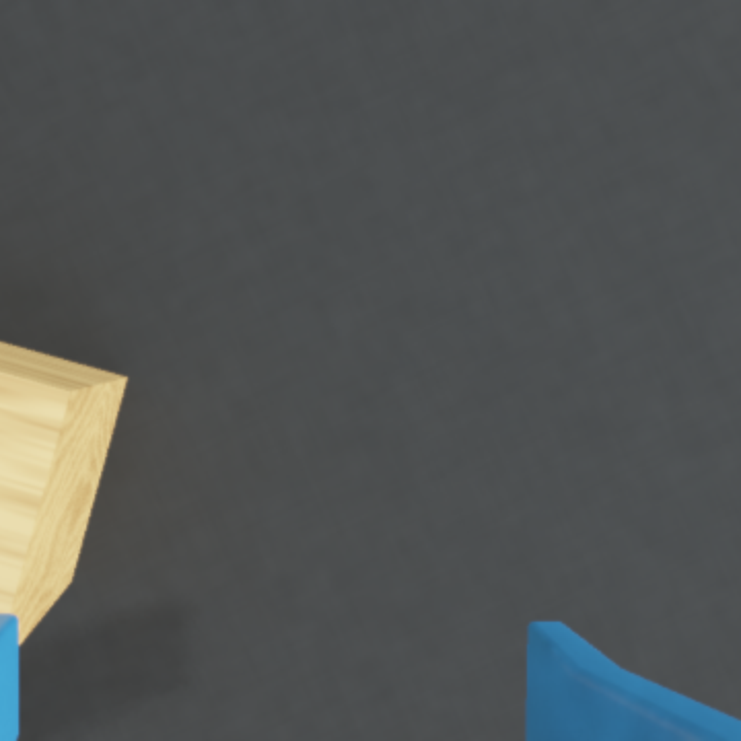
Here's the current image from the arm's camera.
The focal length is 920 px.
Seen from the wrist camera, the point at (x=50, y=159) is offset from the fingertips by 5.3 centimeters to the left.
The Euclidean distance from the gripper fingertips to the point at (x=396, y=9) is 15.7 centimeters.
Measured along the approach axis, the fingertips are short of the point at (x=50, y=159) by 7.5 centimeters.
